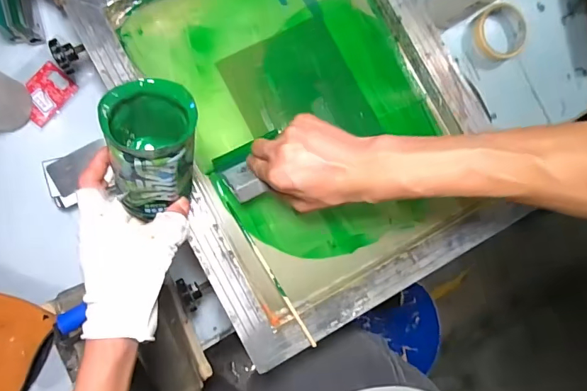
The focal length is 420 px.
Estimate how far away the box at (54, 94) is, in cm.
59.9
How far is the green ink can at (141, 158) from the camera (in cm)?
36.4
